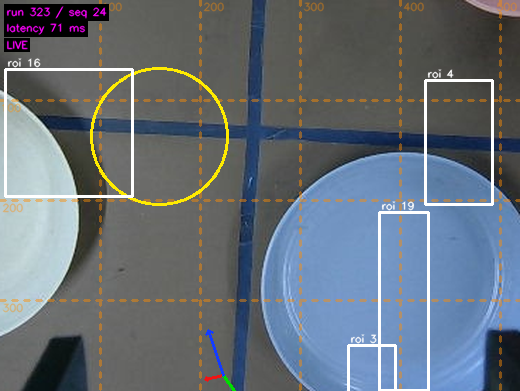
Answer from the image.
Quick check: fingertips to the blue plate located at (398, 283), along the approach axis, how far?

The blue plate located at (398, 283) lies ahead of the gripper tips, along the gripper axis, by 322 millimetres.

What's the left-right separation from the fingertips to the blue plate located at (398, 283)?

The horizontal offset in the image from the tool tip to the blue plate located at (398, 283) is 109 millimetres to the right.

